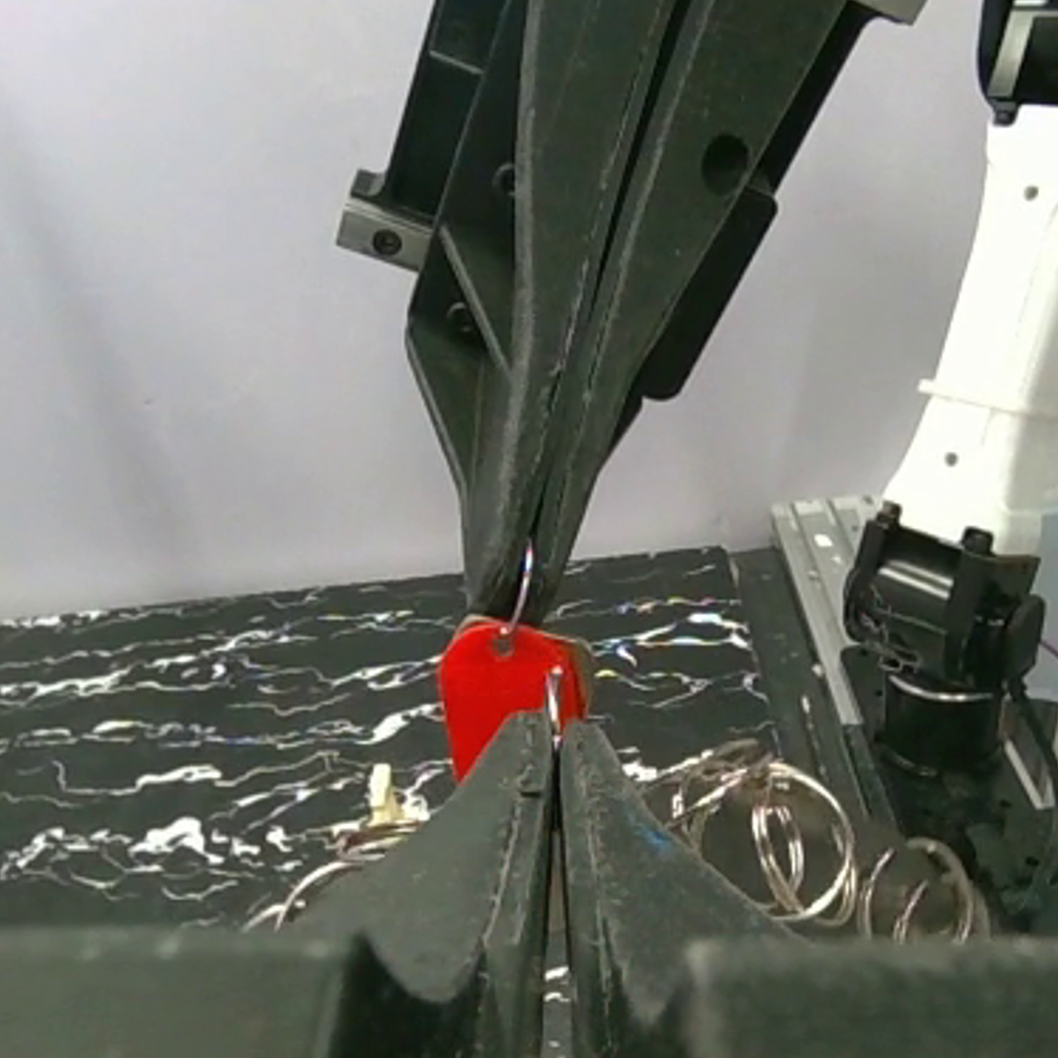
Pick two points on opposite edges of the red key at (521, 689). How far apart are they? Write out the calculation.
Physical span ≈ 2.3 cm
Opposite edges: (442, 704), (584, 678)
Span in pixels = √((584 - 442)² + (704 - 678)²) = 144 px
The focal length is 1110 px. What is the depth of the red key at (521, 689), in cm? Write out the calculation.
Depth = focal length · physical span / span in pixels = 1110 · 2.3 / 144 = 17.7 cm
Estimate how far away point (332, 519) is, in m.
0.846
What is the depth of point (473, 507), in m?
0.187
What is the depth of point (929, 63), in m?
0.688
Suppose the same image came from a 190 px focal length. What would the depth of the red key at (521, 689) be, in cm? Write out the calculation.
Depth = focal length · physical span / span in pixels = 190 · 2.3 / 144 = 3.0 cm
